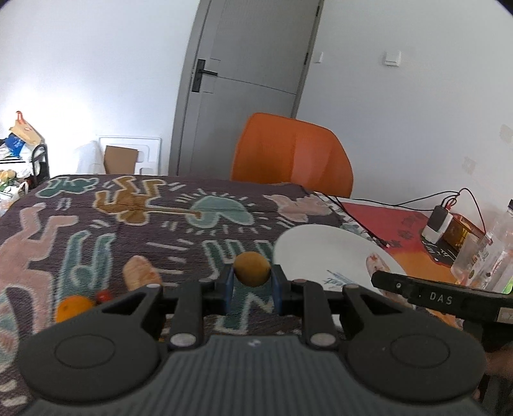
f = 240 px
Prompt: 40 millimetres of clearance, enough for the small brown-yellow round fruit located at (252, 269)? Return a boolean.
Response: true

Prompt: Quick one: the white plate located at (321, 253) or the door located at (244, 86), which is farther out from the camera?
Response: door

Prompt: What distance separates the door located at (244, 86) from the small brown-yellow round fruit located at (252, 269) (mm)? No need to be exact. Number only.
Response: 1645

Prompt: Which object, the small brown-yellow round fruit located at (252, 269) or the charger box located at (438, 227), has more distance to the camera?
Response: charger box

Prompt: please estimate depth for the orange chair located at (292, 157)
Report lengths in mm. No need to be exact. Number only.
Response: 842

